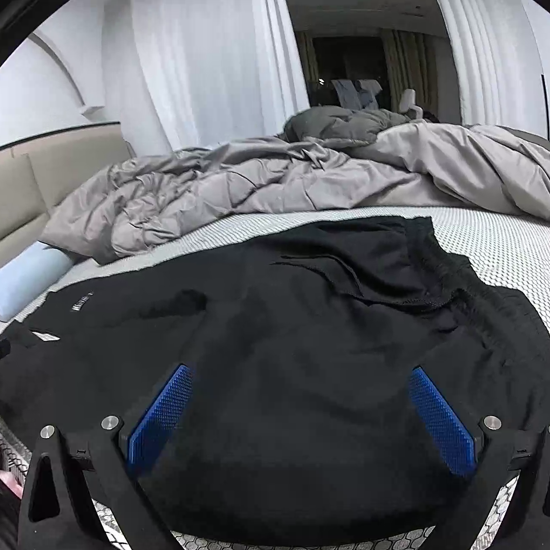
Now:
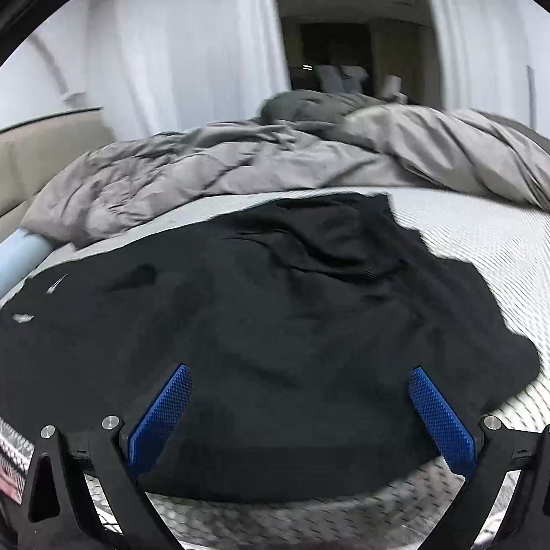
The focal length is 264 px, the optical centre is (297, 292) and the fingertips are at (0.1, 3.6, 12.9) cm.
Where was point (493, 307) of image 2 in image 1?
[545, 335]
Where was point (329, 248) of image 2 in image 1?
[383, 276]
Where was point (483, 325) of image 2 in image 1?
[538, 354]
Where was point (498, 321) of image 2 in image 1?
[549, 349]
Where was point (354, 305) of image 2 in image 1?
[421, 338]
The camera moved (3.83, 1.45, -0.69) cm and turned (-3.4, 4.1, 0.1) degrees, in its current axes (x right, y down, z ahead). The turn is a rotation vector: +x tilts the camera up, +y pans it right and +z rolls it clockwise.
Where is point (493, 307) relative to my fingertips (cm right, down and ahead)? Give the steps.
Same point in image 1: (545, 335)
Lens distortion: too large to triangulate
Depth ~ 16.5 cm
Right of the camera ~ 15.4 cm
Down from the camera ~ 1.2 cm
Offset = (right, down, depth) - fingertips = (15.4, 1.2, 16.5) - (0.1, 3.6, 12.9) = (15.3, -2.4, 3.6) cm
Would closing now pinch that exact spot? no
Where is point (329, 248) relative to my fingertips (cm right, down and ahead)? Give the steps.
Same point in image 1: (383, 276)
Lens distortion: too large to triangulate
Depth ~ 28.6 cm
Right of the camera = (x - centre x) * depth / focal length = (329 - 297) * 28.6 / 264 = 3.5 cm
Down from the camera = (y - centre y) * depth / focal length = (248 - 292) * 28.6 / 264 = -4.8 cm
Offset = (right, down, depth) - fingertips = (3.5, -4.8, 28.6) - (0.1, 3.6, 12.9) = (3.4, -8.4, 15.7) cm
Would closing now pinch that exact spot? no
